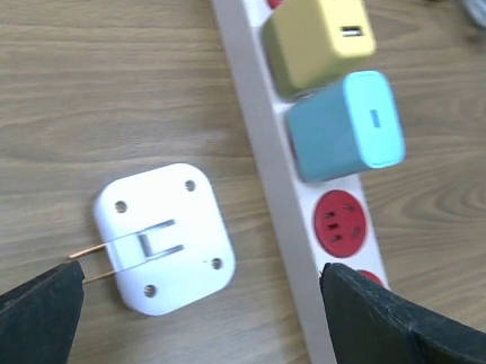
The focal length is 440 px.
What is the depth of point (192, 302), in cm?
22.3
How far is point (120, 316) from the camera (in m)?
0.21
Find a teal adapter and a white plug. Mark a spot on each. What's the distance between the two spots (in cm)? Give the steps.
Teal adapter: pixel (347, 125), depth ≈ 18.8 cm
White plug: pixel (162, 238), depth ≈ 20.3 cm
Difference across the image ≈ 9.4 cm
Depth difference = 20.3 - 18.8 = 1.5 cm
Straight-line distance = √(difference across the image² + depth difference²) = √(9.4² + 1.5²) = 9.5 cm
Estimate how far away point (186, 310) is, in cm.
22.1
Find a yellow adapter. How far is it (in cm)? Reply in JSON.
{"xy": [320, 28], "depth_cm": 18.8}
